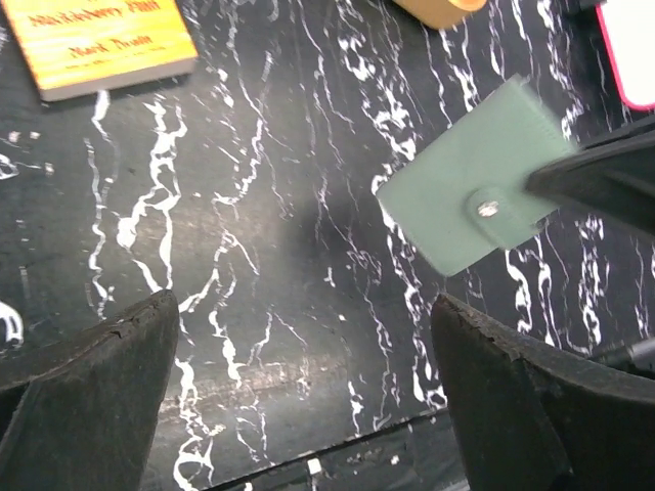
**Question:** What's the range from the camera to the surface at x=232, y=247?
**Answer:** 33.4 centimeters

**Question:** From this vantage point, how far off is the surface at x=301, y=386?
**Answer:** 34.3 centimeters

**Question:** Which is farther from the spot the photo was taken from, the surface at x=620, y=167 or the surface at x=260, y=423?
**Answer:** the surface at x=260, y=423

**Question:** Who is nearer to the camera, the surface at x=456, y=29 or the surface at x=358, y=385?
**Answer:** the surface at x=358, y=385

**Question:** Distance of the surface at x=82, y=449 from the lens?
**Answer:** 8.4 centimeters

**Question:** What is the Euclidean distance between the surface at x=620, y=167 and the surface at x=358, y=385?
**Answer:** 24.1 centimeters

